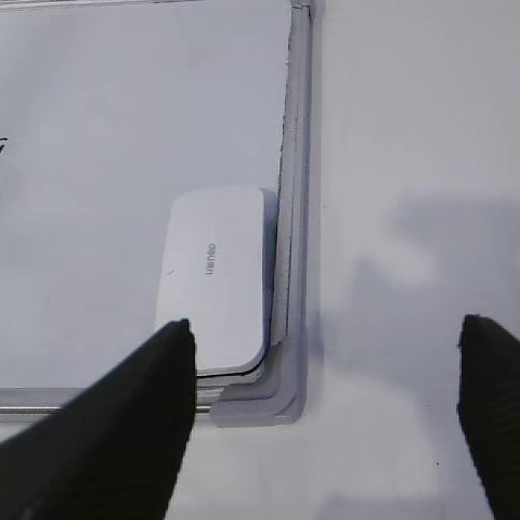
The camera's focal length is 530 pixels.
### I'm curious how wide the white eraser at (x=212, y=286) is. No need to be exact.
That'd be about 7 centimeters.

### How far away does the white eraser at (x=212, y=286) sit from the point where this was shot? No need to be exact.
Roughly 32 centimeters.

